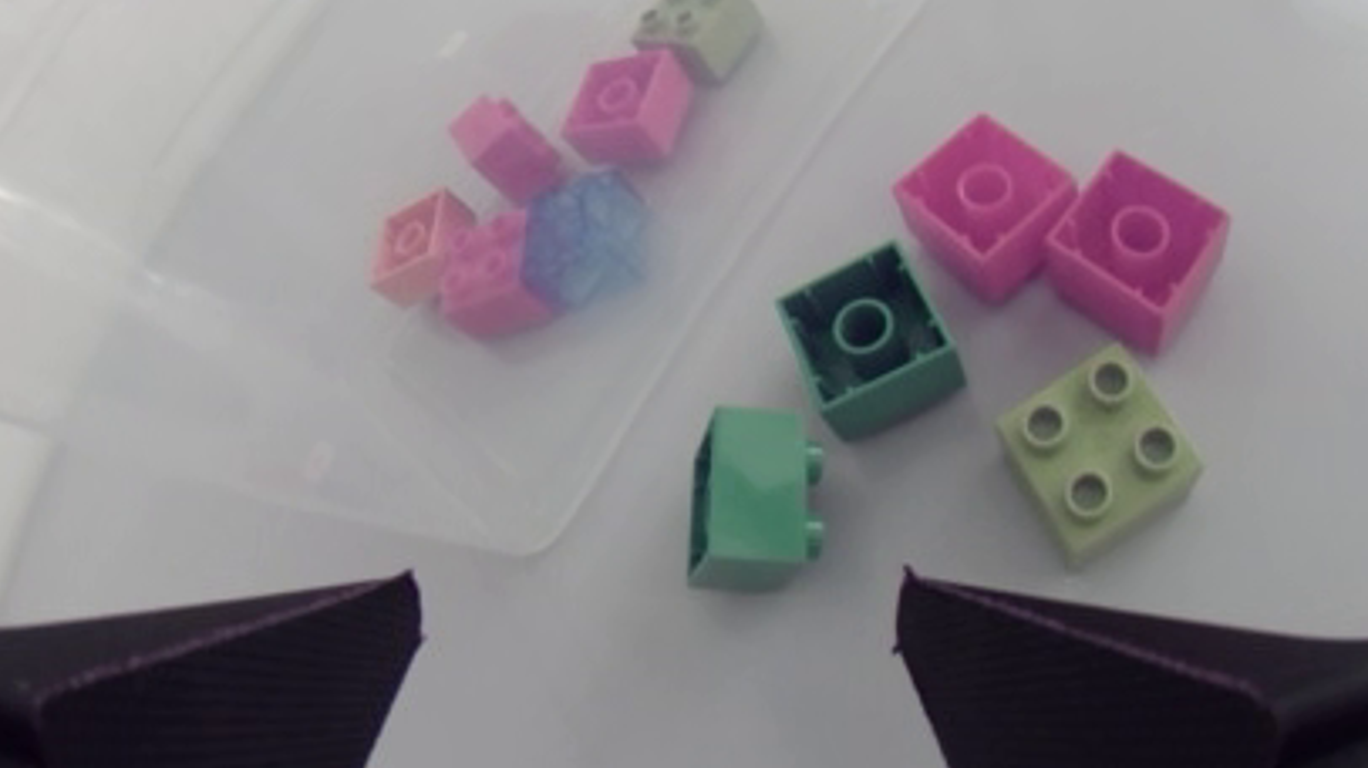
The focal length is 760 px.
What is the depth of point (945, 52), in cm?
20.2
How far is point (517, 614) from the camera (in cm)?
19.9
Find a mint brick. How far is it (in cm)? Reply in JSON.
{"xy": [759, 496], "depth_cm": 14.4}
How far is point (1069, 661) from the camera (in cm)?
6.3
